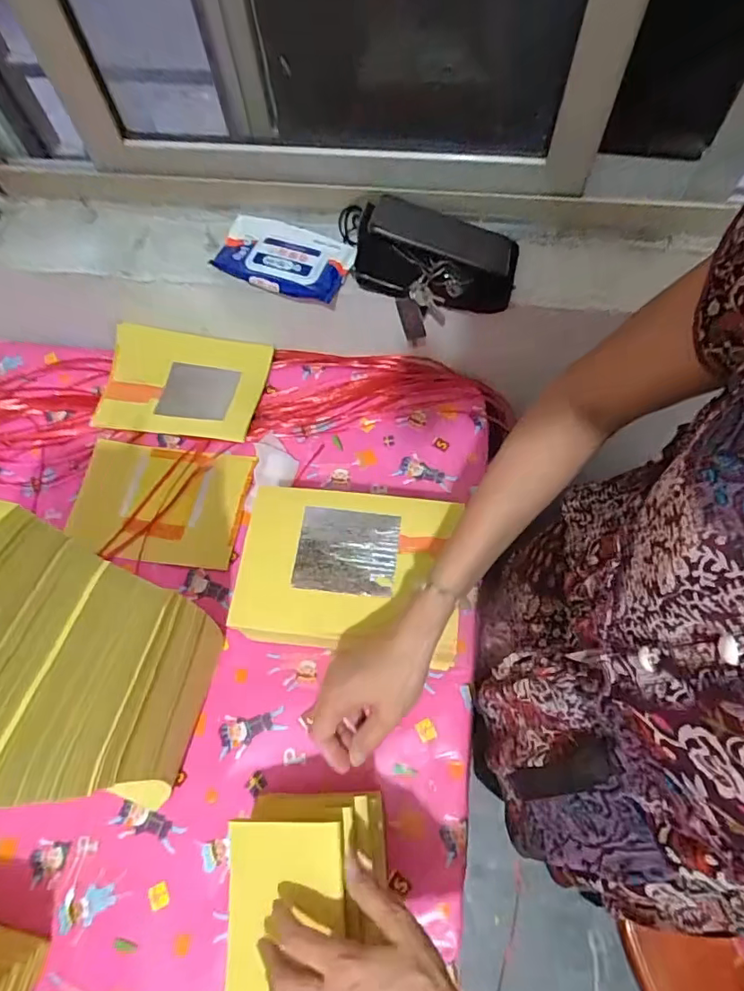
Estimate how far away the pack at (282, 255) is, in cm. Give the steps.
Endpoints: (224, 239), (345, 280)
True size ≈ 16.4 cm
Apparent size = √((345 − 224)² + (280 − 239)²) = 128 px
Focal length ≈ 530 px
Distance from the camera = focal length × true size / apparent size = 530 × 16.4 / 128 = 67.9 cm
